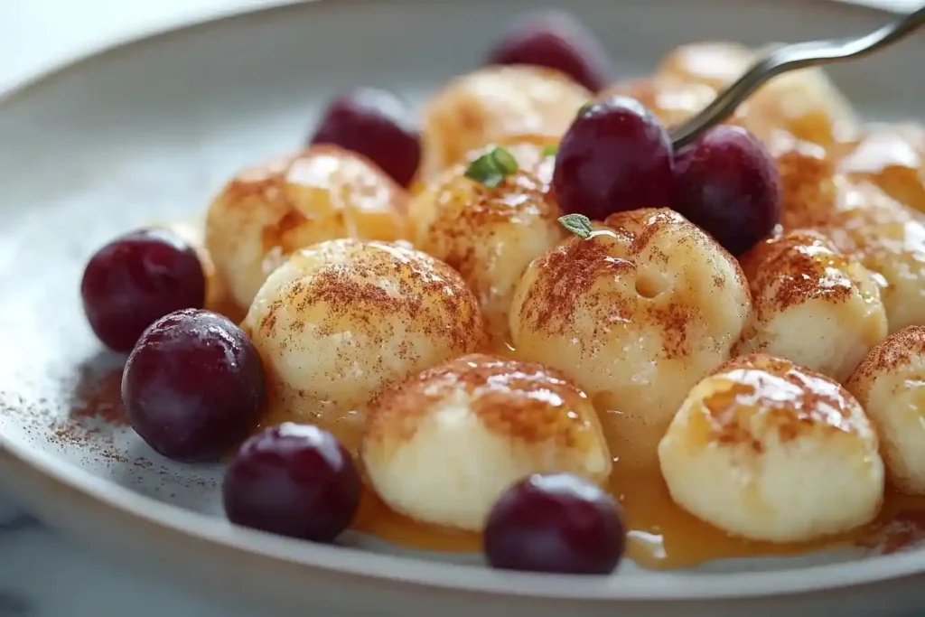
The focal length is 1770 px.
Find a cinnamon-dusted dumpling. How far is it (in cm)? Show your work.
Location: (632, 320)
Opposite edges: (586, 390), (694, 226)
Size in the image = sqrt((694 - 586)^2 + (390 - 226)^2) = 196 px
Real size: about 3.0 cm
Distance = focal length * real size / size in the image = 1770 * 3.0 / 196 = 27.1 cm
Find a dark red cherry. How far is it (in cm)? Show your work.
Location: (194, 385)
Opposite edges: (191, 461), (196, 311)
Size in the image = sqrt((196 - 191)^2 + (461 - 311)^2) = 150 px
Real size: about 2.3 cm
Distance = focal length * real size / size in the image = 1770 * 2.3 / 150 = 27.1 cm
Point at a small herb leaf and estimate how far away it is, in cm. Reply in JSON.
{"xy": [492, 167], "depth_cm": 30.0}
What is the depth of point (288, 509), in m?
0.245
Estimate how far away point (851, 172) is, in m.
0.313
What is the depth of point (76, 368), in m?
0.300
